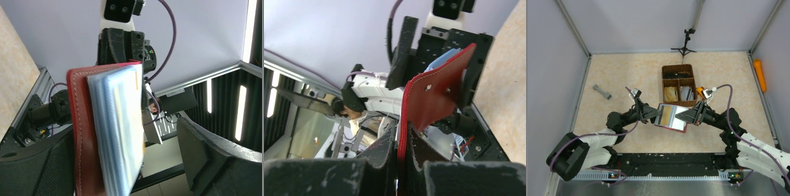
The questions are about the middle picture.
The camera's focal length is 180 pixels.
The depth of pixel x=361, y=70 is 0.50 m.
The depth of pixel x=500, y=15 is 0.63 m.
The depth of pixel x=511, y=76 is 0.45 m.
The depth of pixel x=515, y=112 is 0.39 m.
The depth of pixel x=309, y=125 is 4.36 m.
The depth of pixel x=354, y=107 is 0.54 m.
